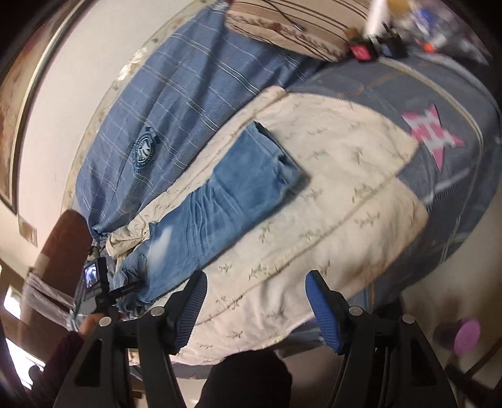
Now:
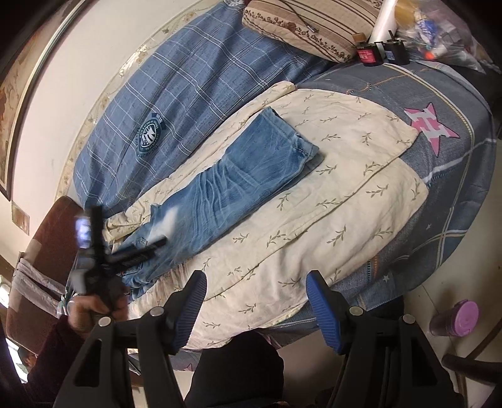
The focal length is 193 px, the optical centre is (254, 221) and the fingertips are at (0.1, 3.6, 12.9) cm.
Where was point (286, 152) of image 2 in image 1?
[270, 174]
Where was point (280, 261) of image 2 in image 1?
[261, 294]
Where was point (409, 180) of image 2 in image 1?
[406, 204]
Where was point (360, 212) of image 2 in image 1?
[346, 245]
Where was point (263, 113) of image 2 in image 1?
[247, 129]
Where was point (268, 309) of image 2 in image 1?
[255, 336]
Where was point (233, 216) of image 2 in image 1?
[217, 245]
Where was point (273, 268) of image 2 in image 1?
[255, 301]
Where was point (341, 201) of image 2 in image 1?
[326, 232]
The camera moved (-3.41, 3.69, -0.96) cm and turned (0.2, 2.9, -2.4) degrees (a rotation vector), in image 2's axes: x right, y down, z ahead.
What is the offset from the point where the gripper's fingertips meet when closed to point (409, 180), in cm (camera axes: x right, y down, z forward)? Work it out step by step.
Match in image 1: (406, 204)
Lens distortion: too large to triangulate
Depth ≈ 16.4 cm
Right of the camera ≈ 17.7 cm
Down from the camera ≈ -4.7 cm
Offset = (right, down, depth) - fingertips = (17.7, -4.7, 16.4) - (0.1, 3.6, 12.9) = (17.6, -8.3, 3.5) cm
Between the fingers? no
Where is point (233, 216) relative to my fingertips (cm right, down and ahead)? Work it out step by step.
Match in image 1: (217, 245)
Lens distortion: small
With the camera's turn undone = (217, 245) rotated by (-0.2, -2.9, 2.4) degrees = (206, 244)
Disparity in y = 244 - 216 = 28 px
Pixels from centre = 244 - 221 = 23 px
Depth = (focal length · move down - pixels from centre · move ahead) / disparity = (193 · 3.69 - 23 · (-0.96)) / 28 = (712.17 - (-22.08)) / 28 = 734.25 / 28 = 26.2 cm
Right of the camera = (x - centre x) · depth / focal length = (233 - 254) · 26.2 / 193 = -2.9 cm
Down from the camera = (y - centre y) · depth / focal length = (216 - 221) · 26.2 / 193 = -0.7 cm
Offset = (right, down, depth) - fingertips = (-2.9, -0.7, 26.2) - (0.1, 3.6, 12.9) = (-3.0, -4.3, 13.3) cm
Between the fingers? no
